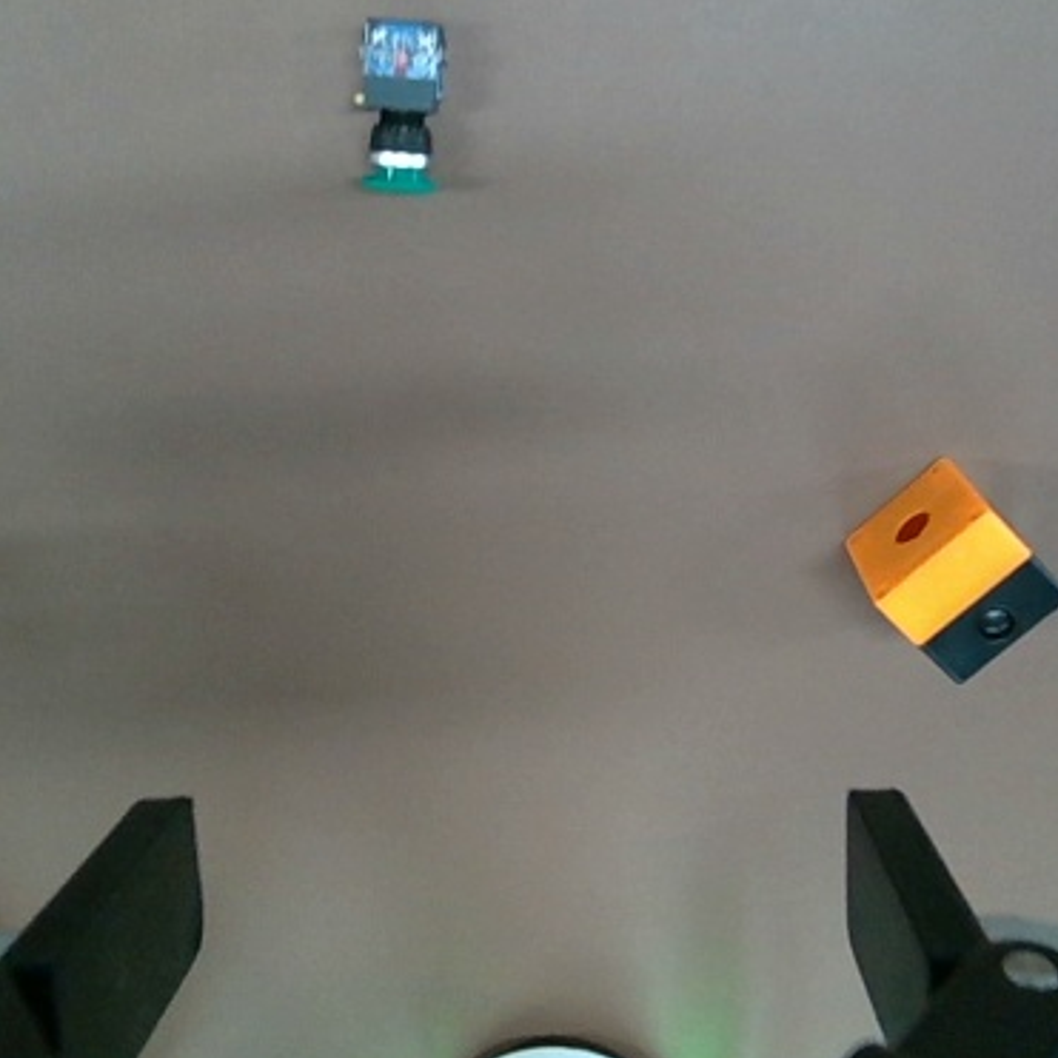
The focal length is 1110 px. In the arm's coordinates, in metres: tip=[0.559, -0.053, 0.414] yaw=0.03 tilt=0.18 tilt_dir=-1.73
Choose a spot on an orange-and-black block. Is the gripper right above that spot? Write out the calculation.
Orange-and-black block: pixel (948, 574)
Where the gripper would land: (594, 288)
Error right in the image ~ 0.170 m
Error up in the image ~ -0.126 m
Image right, in the arm's axes = (cos(yaw), sin(yaw)) = (cos(0.03), sin(0.03)) = (1.000, 0.030)
Image up, in the arm's axes = (-sin(yaw), cos(yaw)) = (-0.030, 1.000)
Move = error right * image right + error up * image up = 0.170 * (1.000, 0.030) + (-0.126) * (-0.030, 1.000) = (0.174, -0.121) m
New position = tip + move = (0.559, -0.053) + (0.174, -0.121) = (0.733, -0.174) m
Distance to move = sqrt(0.174**2 + (-0.121)**2) = 0.212 m
Lined up (within 0.02 m)? 0.212 >= 0.02, so no
